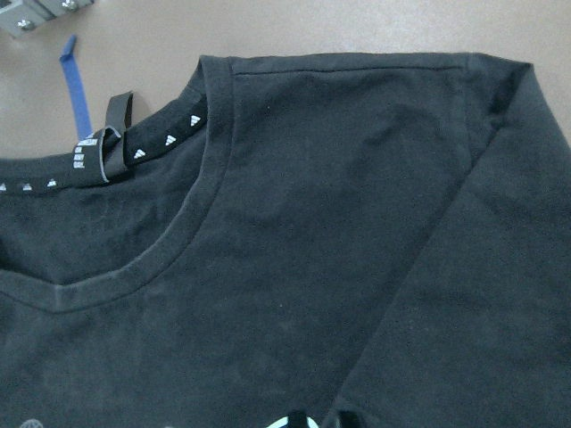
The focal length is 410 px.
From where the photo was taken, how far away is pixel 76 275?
9.43 inches

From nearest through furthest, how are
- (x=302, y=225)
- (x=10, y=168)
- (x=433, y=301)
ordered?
(x=433, y=301) → (x=302, y=225) → (x=10, y=168)

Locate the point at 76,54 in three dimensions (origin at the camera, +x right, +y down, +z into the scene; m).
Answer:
(-0.137, -0.103, 0.269)

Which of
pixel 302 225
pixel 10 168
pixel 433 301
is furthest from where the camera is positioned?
pixel 10 168

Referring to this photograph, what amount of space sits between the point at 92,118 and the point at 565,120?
0.887 feet

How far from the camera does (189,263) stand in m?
0.23

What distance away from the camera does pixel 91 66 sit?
0.873 feet

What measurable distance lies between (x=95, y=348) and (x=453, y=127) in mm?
229

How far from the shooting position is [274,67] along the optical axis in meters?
0.23

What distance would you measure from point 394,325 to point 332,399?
4.8 centimetres

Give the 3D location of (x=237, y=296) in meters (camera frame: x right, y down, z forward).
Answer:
(-0.026, 0.045, 0.220)

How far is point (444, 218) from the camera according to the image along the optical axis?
0.672ft

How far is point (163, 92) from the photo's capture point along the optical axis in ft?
0.83

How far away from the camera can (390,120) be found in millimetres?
221

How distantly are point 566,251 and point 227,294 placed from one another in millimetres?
166

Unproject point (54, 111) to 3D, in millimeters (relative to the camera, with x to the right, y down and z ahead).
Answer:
(-150, -65, 266)

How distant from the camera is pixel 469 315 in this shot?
194 millimetres

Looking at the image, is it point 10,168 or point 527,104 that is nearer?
point 527,104

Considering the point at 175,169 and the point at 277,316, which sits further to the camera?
the point at 175,169

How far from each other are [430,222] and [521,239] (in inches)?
1.63

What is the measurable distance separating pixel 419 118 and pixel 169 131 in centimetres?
14.3

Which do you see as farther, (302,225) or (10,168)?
(10,168)

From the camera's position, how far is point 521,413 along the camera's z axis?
181 millimetres
